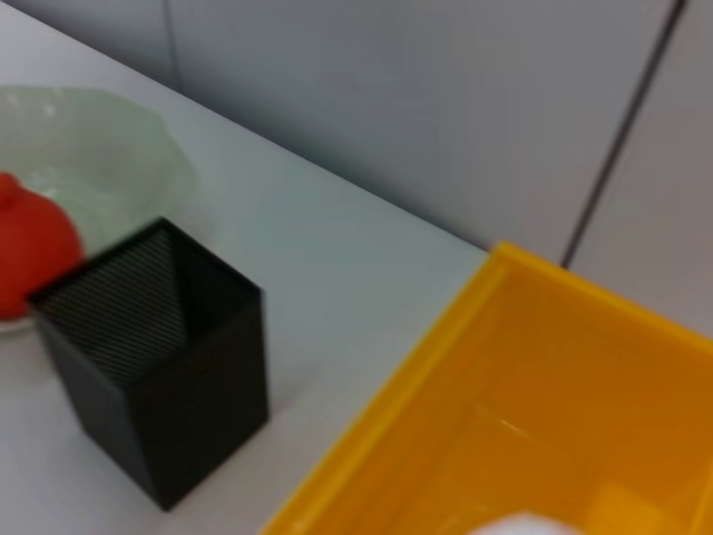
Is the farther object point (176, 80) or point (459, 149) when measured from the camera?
point (176, 80)

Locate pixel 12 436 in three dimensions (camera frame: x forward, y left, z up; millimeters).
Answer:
(358, 185, -88)

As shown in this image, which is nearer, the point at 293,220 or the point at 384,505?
the point at 384,505

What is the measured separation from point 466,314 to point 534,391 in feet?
0.269

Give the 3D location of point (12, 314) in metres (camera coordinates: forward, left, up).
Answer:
(0.390, 0.201, -0.026)

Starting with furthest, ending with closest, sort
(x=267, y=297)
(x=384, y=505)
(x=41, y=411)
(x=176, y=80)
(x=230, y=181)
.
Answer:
(x=176, y=80), (x=230, y=181), (x=267, y=297), (x=41, y=411), (x=384, y=505)

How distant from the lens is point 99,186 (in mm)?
484

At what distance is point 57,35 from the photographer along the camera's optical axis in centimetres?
63.5

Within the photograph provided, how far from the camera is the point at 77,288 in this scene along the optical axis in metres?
0.298

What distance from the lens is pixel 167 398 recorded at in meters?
0.284

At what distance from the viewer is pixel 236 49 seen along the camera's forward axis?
0.546 meters

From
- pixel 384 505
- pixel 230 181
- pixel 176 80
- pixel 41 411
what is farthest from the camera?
pixel 176 80

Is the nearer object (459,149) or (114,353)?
(114,353)

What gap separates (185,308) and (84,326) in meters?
0.052

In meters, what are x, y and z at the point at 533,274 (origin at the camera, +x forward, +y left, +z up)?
(0.337, -0.084, -0.003)

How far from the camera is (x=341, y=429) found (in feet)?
1.226

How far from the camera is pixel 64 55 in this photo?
0.614 m

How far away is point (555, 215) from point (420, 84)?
0.129 m

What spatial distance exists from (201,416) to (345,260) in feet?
0.592

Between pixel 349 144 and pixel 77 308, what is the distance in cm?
28.5

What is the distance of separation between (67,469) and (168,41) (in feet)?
1.257

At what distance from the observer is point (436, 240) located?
1.586 ft

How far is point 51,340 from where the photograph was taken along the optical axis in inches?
11.52
